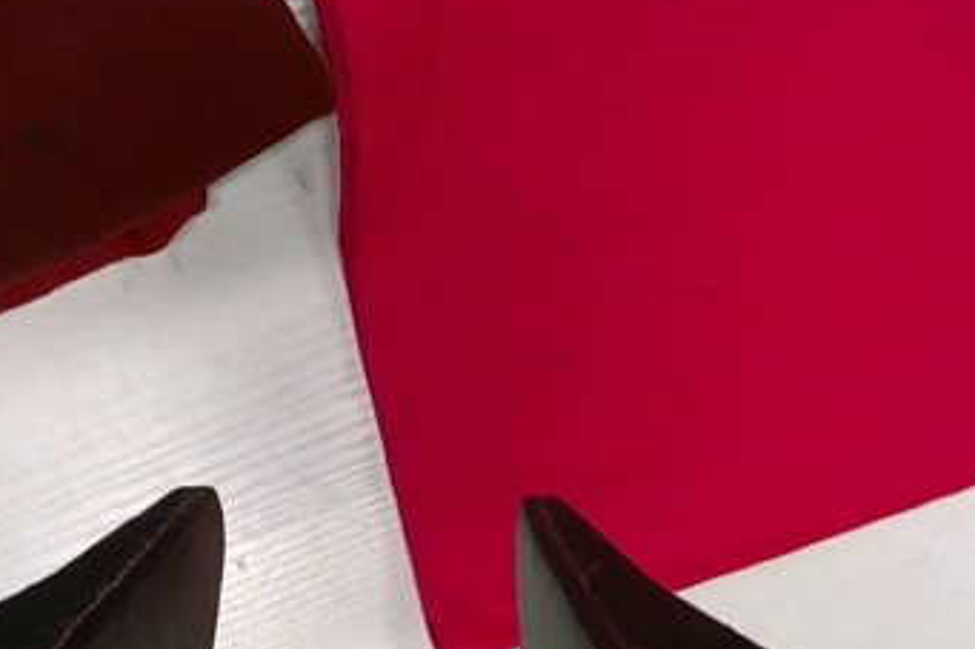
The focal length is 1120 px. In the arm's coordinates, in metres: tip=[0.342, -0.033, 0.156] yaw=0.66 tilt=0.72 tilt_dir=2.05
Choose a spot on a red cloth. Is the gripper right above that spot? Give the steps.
Red cloth: pixel (836, 84)
Where the gripper would land: (303, 357)
Error right in the image ≈ 0.135 m
Error up in the image ≈ 0.070 m
Image right, in the arm's axes = (cos(yaw), sin(yaw)) = (cos(0.66), sin(0.66)) = (0.790, 0.613)
Image up, in the arm's axes = (-sin(yaw), cos(yaw)) = (-0.613, 0.790)
Move = error right × image right + error up × image up = 0.135 × (0.790, 0.613) + 0.070 × (-0.613, 0.790) = (0.064, 0.138) m
New position = tip + move = (0.342, -0.033) + (0.064, 0.138) = (0.406, 0.105) m
Length of the move = √(0.064² + 0.138²) = 0.152 m
Lined up (within 0.02 m)? 0.152 ≥ 0.02, so no
